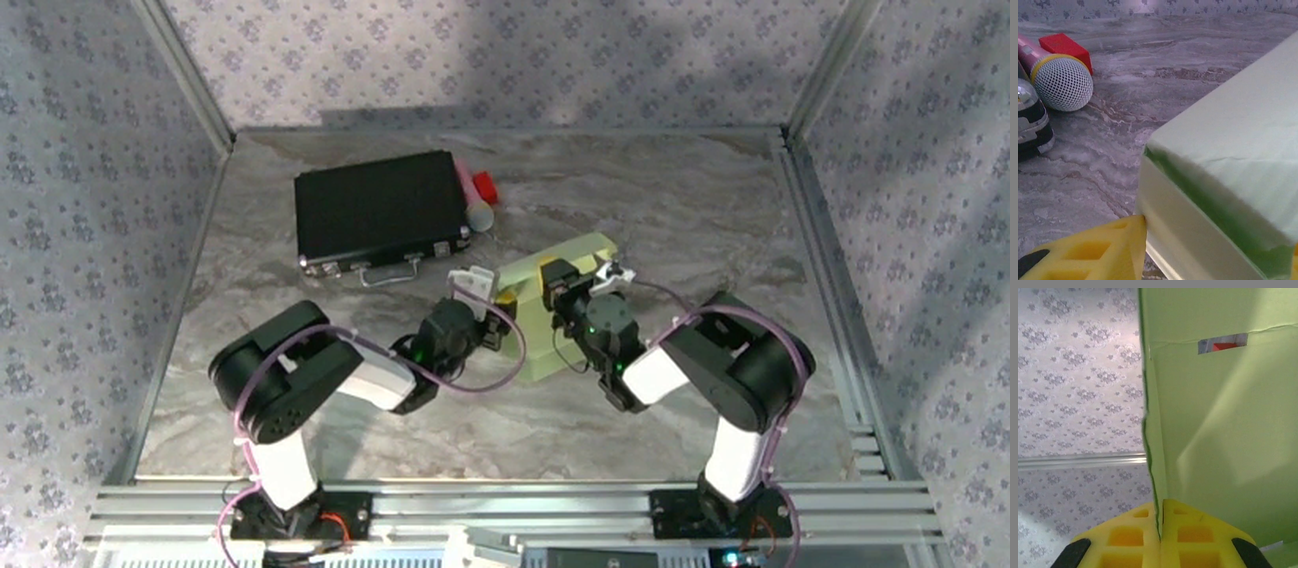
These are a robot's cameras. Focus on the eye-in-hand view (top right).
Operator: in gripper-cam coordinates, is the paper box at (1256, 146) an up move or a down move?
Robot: It's up.
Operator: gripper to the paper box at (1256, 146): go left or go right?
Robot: That's right.
